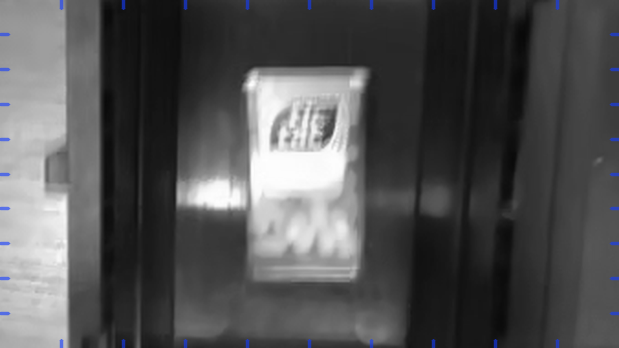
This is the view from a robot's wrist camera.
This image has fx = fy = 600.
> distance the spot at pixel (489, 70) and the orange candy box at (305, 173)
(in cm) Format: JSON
{"answer_cm": 5.8}
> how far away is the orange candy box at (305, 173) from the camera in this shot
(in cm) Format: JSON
{"answer_cm": 17.3}
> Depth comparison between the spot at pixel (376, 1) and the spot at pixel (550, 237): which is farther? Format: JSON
{"answer": "spot at pixel (376, 1)"}
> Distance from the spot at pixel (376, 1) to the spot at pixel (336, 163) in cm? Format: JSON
{"answer_cm": 6.3}
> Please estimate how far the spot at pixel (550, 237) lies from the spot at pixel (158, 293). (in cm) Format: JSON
{"answer_cm": 10.9}
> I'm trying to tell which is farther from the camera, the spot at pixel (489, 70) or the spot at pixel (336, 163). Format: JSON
{"answer": "spot at pixel (336, 163)"}
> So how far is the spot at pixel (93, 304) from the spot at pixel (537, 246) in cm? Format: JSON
{"answer_cm": 9.2}
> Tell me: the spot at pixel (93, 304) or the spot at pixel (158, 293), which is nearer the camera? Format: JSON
{"answer": "spot at pixel (93, 304)"}
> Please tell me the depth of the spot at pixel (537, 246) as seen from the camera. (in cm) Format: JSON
{"answer_cm": 12.3}
